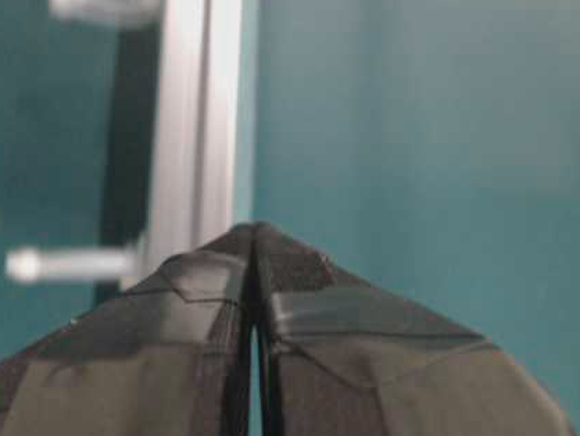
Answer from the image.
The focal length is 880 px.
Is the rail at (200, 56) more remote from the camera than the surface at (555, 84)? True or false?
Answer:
False.
